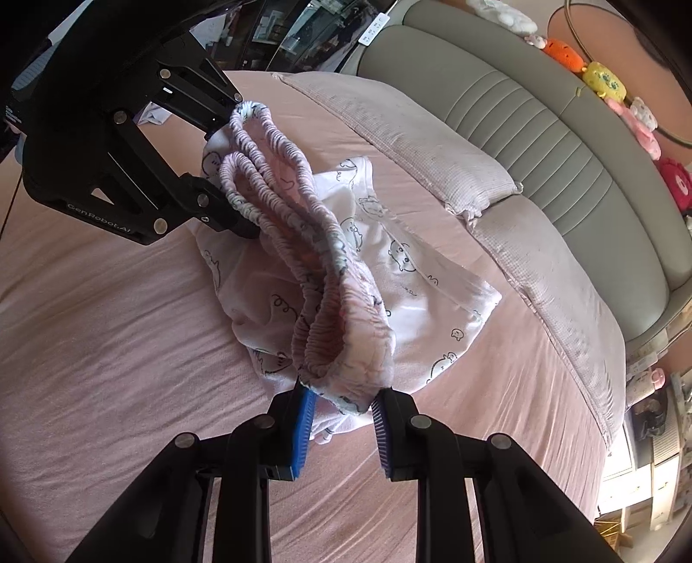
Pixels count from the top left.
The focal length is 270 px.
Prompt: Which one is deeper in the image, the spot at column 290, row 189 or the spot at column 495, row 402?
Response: spot at column 495, row 402

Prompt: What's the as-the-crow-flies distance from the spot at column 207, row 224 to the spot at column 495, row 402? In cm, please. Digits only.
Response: 31.2

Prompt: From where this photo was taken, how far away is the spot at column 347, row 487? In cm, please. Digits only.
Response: 15.1

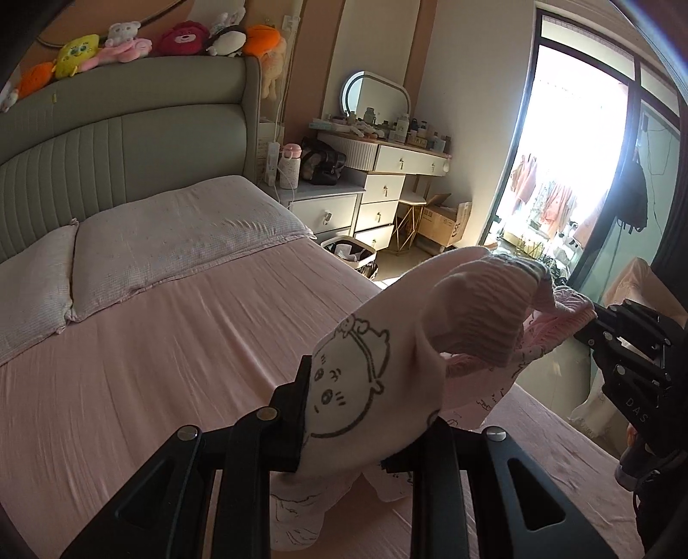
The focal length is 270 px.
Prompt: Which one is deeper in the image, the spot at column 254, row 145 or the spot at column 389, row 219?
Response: spot at column 389, row 219

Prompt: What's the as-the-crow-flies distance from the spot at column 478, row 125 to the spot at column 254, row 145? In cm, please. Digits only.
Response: 149.0

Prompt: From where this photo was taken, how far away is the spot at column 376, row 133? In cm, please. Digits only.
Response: 118.8

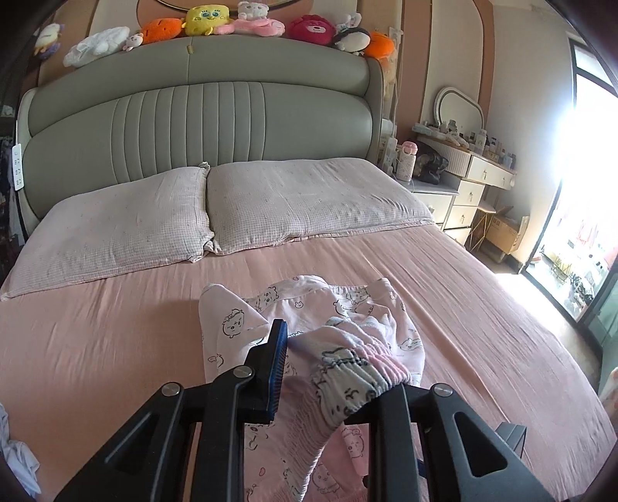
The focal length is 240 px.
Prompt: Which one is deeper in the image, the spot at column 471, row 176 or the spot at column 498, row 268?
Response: spot at column 498, row 268

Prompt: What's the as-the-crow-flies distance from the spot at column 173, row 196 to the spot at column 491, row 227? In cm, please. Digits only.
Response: 194.5

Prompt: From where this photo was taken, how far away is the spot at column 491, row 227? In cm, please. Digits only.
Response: 138.2

